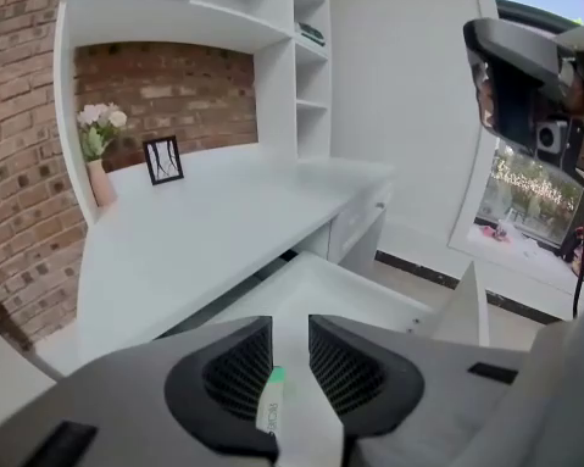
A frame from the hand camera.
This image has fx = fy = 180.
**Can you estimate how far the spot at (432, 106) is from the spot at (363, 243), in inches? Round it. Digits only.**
33

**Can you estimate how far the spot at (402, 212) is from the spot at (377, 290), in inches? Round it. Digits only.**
36

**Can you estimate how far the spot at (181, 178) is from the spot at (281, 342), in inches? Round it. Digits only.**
25

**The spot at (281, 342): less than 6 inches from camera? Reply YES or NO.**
NO

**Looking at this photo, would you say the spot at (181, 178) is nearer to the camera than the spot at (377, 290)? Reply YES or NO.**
NO

